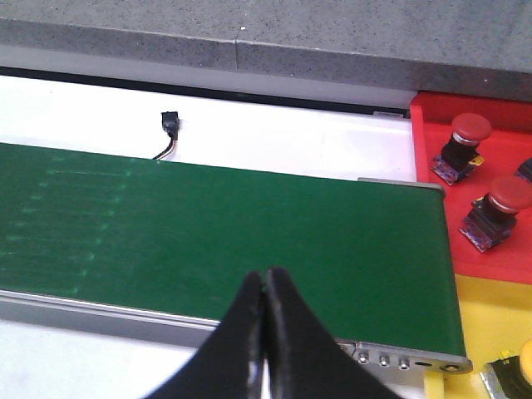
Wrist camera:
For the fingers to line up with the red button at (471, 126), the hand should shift 202mm to the right.
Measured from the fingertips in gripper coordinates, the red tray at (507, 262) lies 231mm to the right, 135mm down and 254mm forward.
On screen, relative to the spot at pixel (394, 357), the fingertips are higher.
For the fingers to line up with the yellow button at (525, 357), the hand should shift 173mm to the right.
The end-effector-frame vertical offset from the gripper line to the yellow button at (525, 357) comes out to 132mm down.
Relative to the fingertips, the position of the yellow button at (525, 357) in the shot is lower.
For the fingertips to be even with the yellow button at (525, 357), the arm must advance 123mm.
